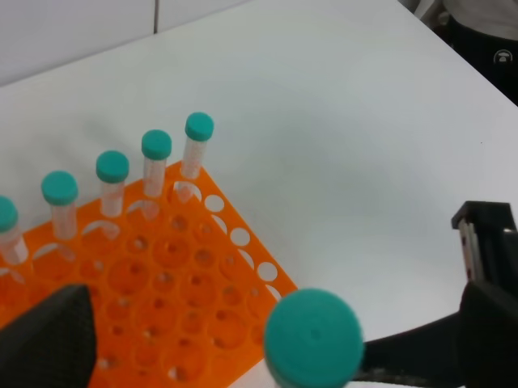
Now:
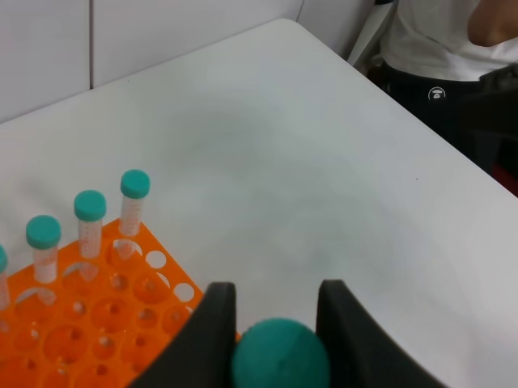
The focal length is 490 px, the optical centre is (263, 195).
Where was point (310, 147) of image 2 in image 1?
[367, 103]
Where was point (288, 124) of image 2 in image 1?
[346, 78]
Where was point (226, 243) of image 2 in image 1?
[278, 194]
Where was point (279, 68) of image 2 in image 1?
[340, 19]
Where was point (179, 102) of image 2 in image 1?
[237, 50]
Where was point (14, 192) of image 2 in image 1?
[79, 131]
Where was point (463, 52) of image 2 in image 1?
out of view
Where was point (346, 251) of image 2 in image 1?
[398, 210]
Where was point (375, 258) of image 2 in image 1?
[427, 218]
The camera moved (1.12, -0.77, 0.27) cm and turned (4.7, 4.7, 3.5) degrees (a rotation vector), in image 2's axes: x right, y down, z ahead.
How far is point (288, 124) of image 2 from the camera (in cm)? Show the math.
Match in image 1: (346, 78)
Lens distortion: small
Without the rotation = (346, 78) rotated by (-4.7, -4.7, -3.5) degrees = (298, 117)
Shift in x = 298 - 288 = 10 px
Pixels from centre = 298 - 263 = 35 px
Depth = (focal length · move right - pixels from centre · move ahead) / shift = (490 · 1.12 - 35 · 0.27) / 10 = (548.8 - 9.45) / 10 = 539.35 / 10 = 53.9 cm
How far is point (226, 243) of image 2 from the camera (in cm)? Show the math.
Match in image 1: (278, 194)
Lens distortion: small
Without the rotation = (278, 194) rotated by (-4.7, -4.7, -3.5) degrees = (239, 235)
Shift in x = 239 - 226 = 13 px
Pixels from centre = 239 - 263 = -24 px
Depth = (focal length · move right - pixels from centre · move ahead) / shift = (490 · 1.12 - (-24) · 0.27) / 13 = (548.8 - (-6.48)) / 13 = 555.28 / 13 = 42.7 cm
